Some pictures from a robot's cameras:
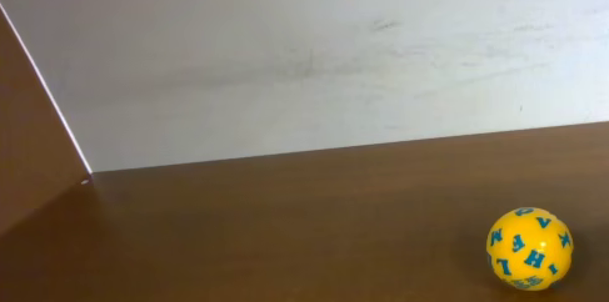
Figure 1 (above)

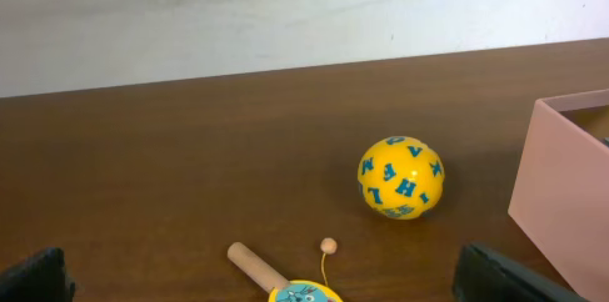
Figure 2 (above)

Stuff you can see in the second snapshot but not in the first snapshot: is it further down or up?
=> down
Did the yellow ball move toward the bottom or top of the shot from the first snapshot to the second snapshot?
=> top
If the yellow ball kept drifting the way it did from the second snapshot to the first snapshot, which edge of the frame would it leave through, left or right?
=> right
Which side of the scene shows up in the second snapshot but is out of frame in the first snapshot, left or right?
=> right
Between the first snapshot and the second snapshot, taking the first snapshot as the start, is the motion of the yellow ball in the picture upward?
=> yes
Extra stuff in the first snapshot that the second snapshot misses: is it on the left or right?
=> left
